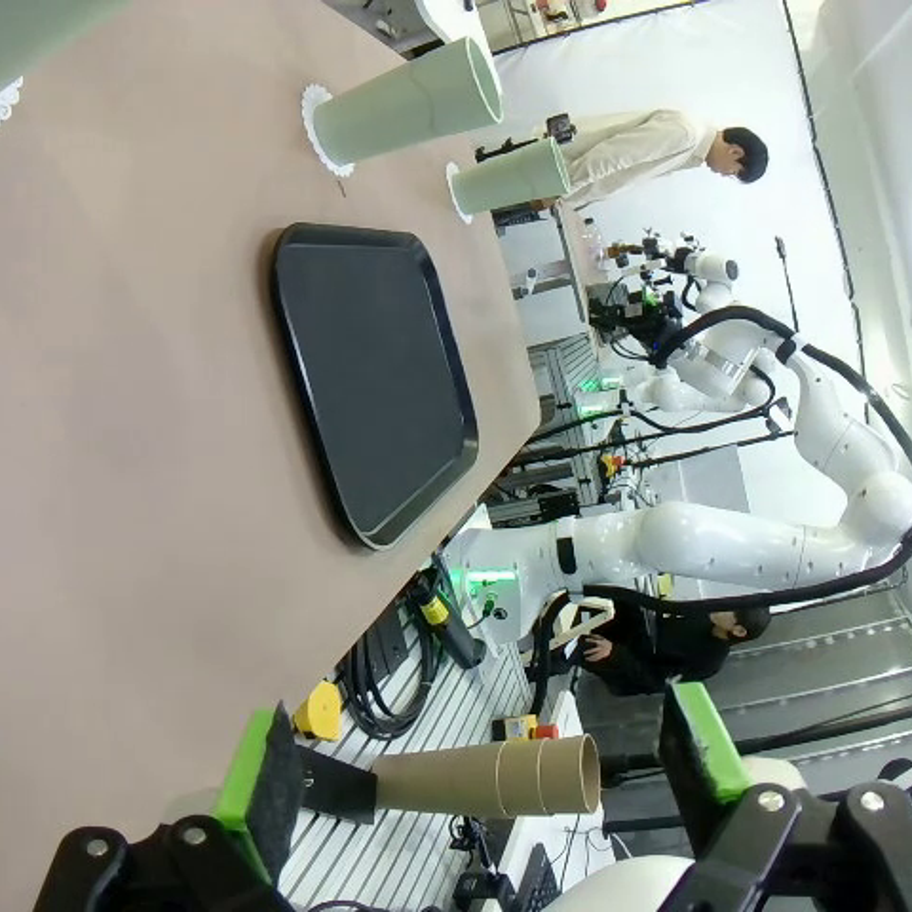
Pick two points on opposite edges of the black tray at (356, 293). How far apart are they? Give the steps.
Physical size ≈ 26.7 cm
Edges: (337, 227), (418, 516)
Size in pixels = √((418 − 337)² + (516 − 227)²) = 300 px
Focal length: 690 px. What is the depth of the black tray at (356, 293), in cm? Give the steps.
Distance from the camera = focal length × physical size ÷ size in pixels = 690 × 26.7 ÷ 300 = 61.4 cm
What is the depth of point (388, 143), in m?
0.587
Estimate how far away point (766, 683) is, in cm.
366.9
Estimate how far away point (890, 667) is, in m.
3.540
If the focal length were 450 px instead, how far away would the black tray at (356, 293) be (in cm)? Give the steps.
Distance from the camera = focal length × physical size ÷ size in pixels = 450 × 26.7 ÷ 300 = 40.0 cm
